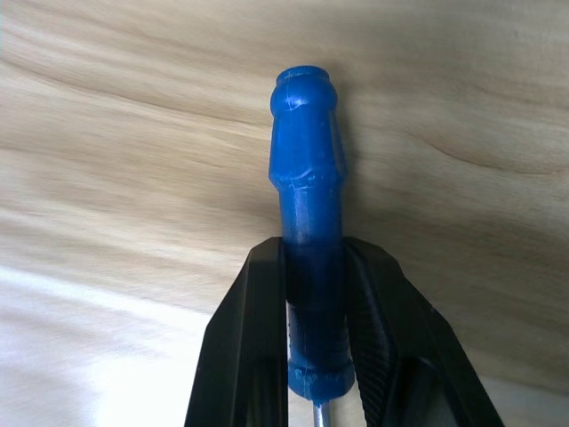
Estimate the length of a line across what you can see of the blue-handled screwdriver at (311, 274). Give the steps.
Real size ≈ 9.1 cm
Opposite edges: (301, 67), (318, 405)
Size in pixels = √((318 − 301)² + (405 − 67)²) = 338 px
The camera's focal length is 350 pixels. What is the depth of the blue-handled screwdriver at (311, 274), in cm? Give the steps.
Depth = focal length × real size ÷ size in pixels = 350 × 9.1 ÷ 338 = 9.4 cm
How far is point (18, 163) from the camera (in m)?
0.125
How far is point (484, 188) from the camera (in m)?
0.112
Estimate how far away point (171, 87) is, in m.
0.123
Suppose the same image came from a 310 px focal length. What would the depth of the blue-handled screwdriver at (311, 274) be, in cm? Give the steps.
Depth = focal length × real size ÷ size in pixels = 310 × 9.1 ÷ 338 = 8.3 cm
